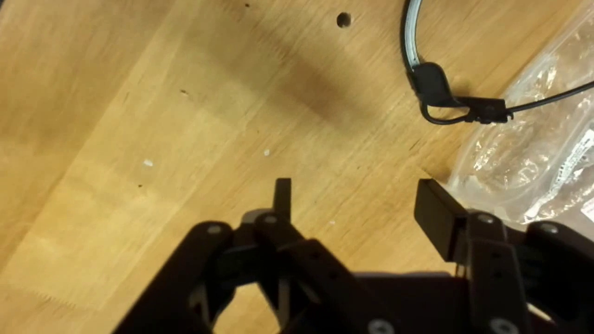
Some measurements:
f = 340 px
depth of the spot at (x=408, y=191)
29.0 cm.
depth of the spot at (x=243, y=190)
26.2 cm.
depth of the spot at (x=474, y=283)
8.2 cm.
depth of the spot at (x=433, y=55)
24.1 cm.
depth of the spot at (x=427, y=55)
24.0 cm.
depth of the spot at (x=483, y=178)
29.2 cm.
